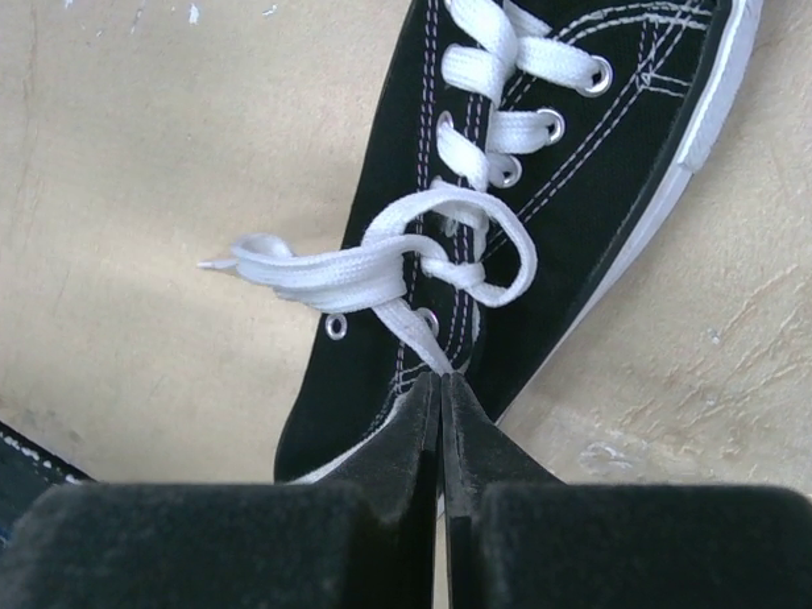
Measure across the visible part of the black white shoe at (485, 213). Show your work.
True size ≈ 8.3 cm
Opposite edges: (373, 123), (595, 302)
Size in pixels = sqrt((595 - 373)^2 + (302 - 123)^2) = 285 px
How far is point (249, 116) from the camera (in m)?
0.218
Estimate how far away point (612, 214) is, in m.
0.151
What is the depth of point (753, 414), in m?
0.170
